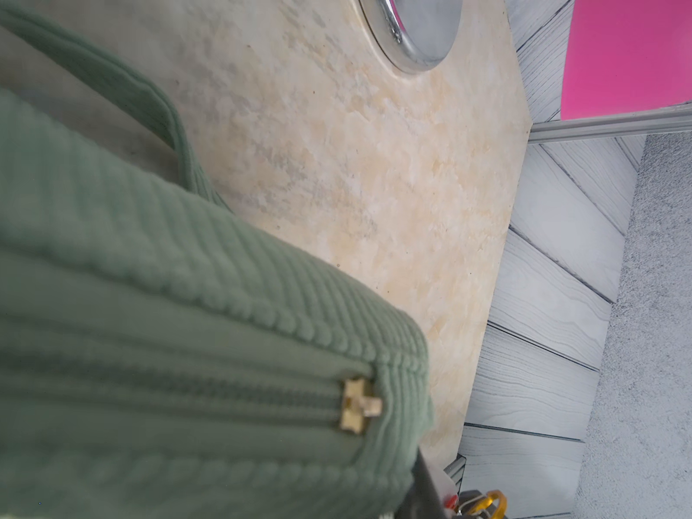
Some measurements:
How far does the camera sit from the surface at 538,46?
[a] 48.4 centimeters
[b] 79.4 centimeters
a
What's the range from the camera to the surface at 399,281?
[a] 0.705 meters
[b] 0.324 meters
b
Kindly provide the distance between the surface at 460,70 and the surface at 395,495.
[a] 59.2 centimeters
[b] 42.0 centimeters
b
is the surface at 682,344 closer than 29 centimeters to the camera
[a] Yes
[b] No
b
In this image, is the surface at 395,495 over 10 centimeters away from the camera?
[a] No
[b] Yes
a
